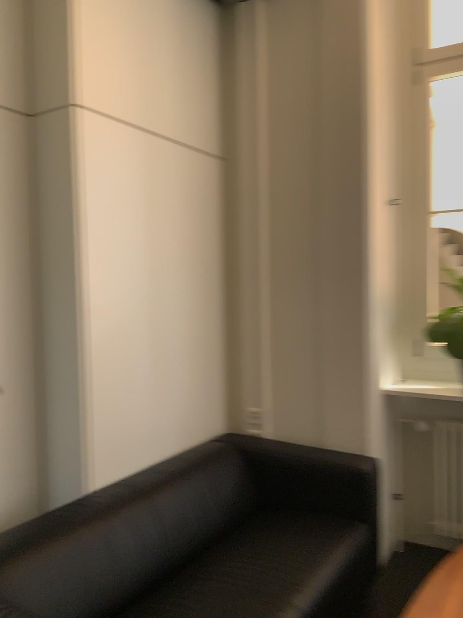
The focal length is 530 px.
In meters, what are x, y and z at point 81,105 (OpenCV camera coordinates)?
(-0.58, -0.78, 2.04)

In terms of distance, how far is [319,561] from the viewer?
1926 millimetres

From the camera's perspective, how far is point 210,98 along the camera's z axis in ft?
9.22

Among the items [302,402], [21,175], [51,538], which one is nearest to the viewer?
[51,538]

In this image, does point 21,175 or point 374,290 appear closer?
point 21,175

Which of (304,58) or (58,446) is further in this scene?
(304,58)

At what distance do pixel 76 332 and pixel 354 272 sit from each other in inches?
52.7

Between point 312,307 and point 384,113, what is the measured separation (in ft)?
3.44

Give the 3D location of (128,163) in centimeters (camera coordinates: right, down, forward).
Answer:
(-44, -62, 227)

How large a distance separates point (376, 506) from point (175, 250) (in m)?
1.50

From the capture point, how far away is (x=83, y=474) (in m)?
2.10

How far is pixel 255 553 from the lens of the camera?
2.01 metres

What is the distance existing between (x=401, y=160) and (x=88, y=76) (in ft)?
5.75

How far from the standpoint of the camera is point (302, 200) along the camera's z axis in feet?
8.97

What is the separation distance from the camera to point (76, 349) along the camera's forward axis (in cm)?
206

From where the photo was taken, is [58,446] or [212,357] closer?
[58,446]

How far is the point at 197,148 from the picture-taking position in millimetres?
2710

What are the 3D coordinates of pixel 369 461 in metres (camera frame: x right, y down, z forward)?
(0.61, 0.68, 2.35)

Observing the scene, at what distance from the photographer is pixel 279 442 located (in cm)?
266

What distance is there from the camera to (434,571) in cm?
194

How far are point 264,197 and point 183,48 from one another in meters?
0.83

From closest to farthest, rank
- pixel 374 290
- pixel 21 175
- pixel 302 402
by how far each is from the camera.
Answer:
pixel 21 175 < pixel 374 290 < pixel 302 402

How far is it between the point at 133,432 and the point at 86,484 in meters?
0.30
